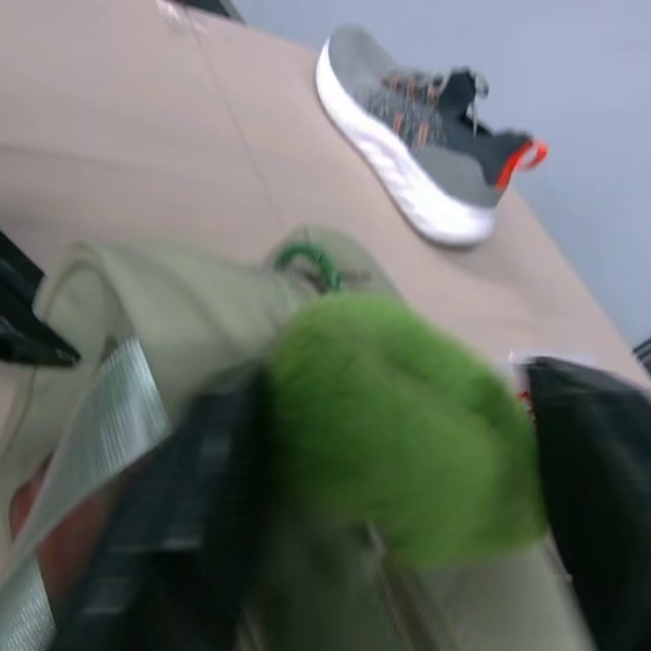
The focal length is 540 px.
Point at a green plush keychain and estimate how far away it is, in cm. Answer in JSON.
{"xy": [395, 421], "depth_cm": 8.2}
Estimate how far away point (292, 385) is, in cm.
8.8
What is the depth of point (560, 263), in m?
0.618
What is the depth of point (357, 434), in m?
0.083
